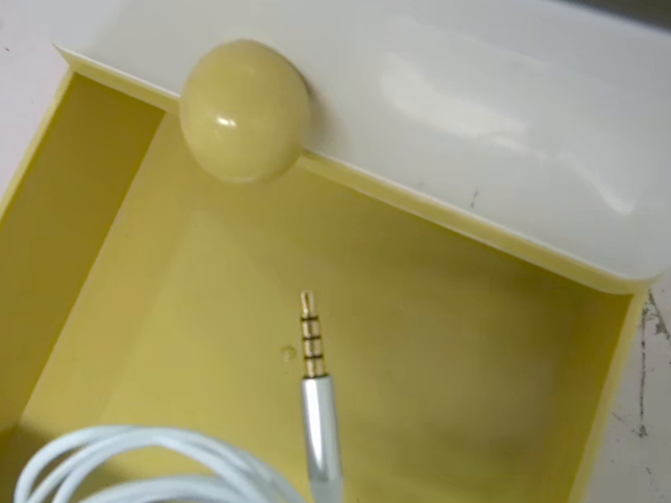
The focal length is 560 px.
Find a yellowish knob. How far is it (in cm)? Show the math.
Position in the image: (243, 97)
Endpoints: (179, 111), (308, 111)
Size in the image = 308 - 179 = 129 px
Real size ≈ 2.7 cm
Distance = focal length × real size / size in the image = 560 × 2.7 / 129 = 11.7 cm
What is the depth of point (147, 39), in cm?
14.1
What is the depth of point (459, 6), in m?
0.082
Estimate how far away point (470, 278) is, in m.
0.210
